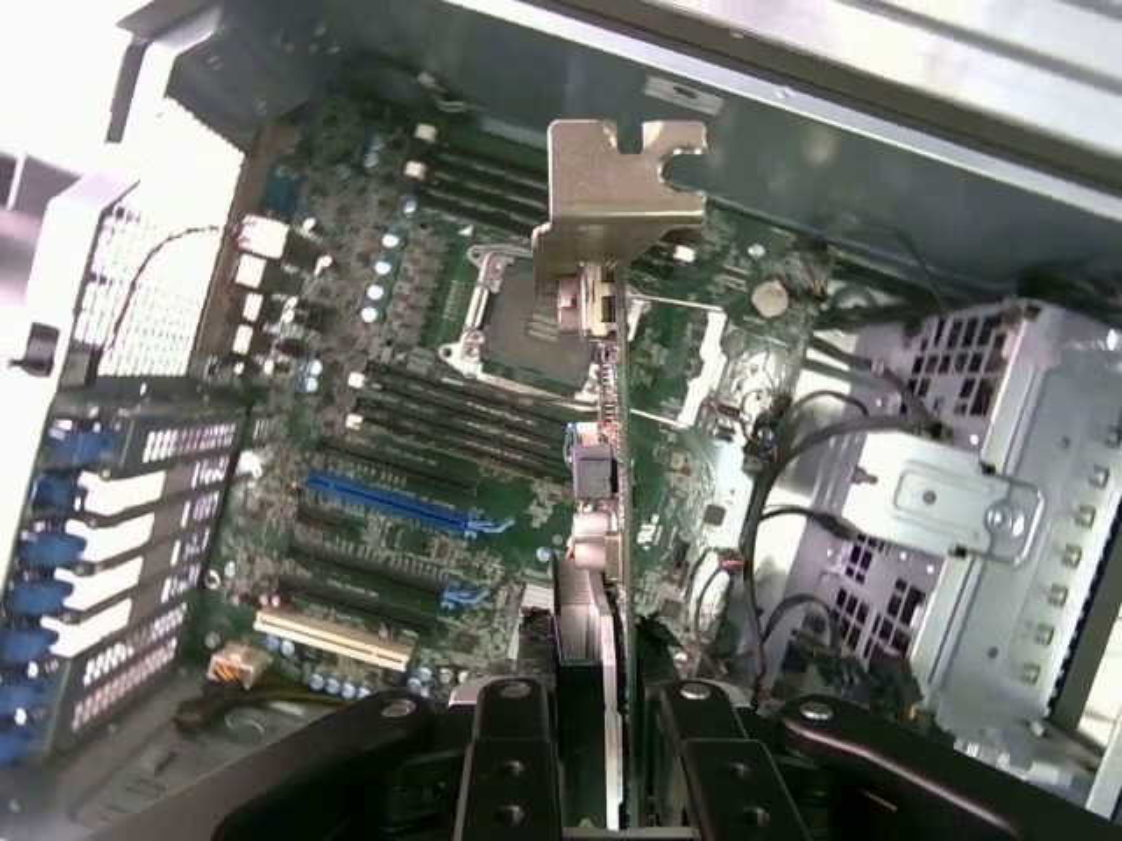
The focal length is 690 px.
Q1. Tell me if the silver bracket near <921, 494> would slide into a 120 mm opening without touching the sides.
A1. Yes.

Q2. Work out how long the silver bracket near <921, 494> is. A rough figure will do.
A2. Around 87 mm.

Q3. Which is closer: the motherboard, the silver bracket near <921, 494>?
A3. The silver bracket.

